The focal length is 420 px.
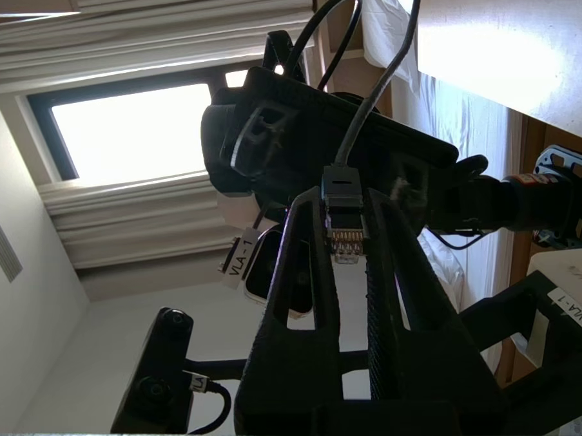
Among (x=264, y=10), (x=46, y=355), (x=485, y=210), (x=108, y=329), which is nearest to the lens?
(x=485, y=210)

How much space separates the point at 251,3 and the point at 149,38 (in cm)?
72.5

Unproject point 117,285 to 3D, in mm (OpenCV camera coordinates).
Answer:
(-1499, 587, 3663)

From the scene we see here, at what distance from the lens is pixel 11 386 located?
2.615 metres

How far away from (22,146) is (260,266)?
11.541ft

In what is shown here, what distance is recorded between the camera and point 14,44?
9.083ft

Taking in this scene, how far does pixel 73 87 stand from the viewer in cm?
306.1

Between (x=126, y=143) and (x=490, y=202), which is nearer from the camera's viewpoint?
(x=490, y=202)

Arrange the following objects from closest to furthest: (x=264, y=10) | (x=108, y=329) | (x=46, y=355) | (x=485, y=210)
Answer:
(x=485, y=210), (x=264, y=10), (x=46, y=355), (x=108, y=329)

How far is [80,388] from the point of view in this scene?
2.820m

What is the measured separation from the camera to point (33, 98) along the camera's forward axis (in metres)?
3.104

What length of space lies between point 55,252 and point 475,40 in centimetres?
342.9

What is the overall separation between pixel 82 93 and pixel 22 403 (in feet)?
7.048

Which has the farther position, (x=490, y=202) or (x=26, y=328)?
(x=26, y=328)

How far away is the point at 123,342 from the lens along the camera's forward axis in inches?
125.60

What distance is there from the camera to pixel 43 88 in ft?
9.760

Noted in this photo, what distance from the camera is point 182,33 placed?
2.787 m

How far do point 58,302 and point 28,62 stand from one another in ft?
5.791

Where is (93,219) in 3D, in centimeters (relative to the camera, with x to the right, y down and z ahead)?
(-159.7, 1.5, 342.2)

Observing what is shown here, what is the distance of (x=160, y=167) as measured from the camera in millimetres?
3369

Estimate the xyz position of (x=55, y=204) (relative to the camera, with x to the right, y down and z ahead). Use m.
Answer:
(-1.843, -0.107, 3.326)

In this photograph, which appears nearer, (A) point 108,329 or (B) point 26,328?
(B) point 26,328

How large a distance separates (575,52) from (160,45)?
2.810 metres
